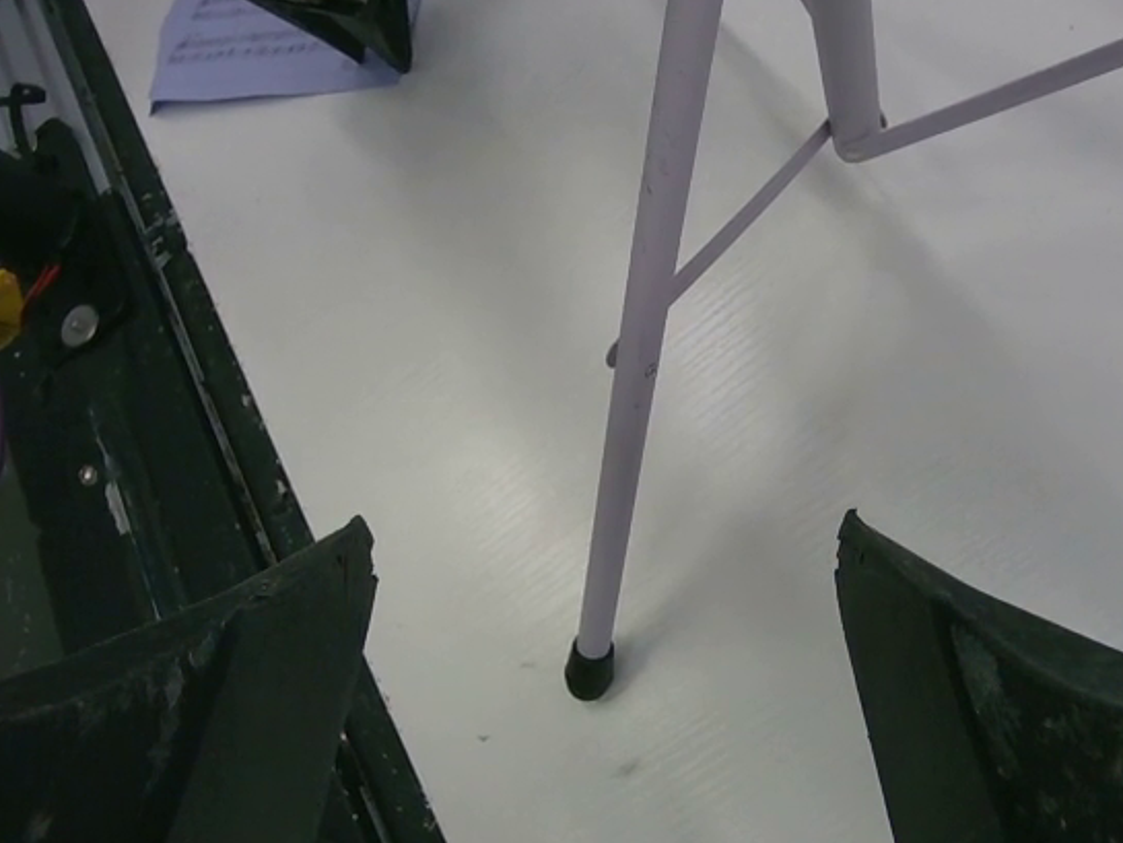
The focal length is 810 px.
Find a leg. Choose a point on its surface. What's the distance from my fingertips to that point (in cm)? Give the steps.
Where the fingertips would meet: at (603, 546), depth ≈ 14.9 cm
Leg: at (833, 34), depth ≈ 26.1 cm
Forward = object depth - fingertip depth = 26.1 - 14.9 = 11.2 cm
Right of the fingertips ≈ 7.0 cm
Down from the fingertips ≈ -15.1 cm
Straight-line distance = sqrt(forward^2 + right^2 + down^2) = sqrt(11.2^2 + 7.0^2 + (-15.1)^2) = 20.1 cm
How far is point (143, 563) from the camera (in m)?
0.437
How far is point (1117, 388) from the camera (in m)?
0.312
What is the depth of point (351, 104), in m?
0.489
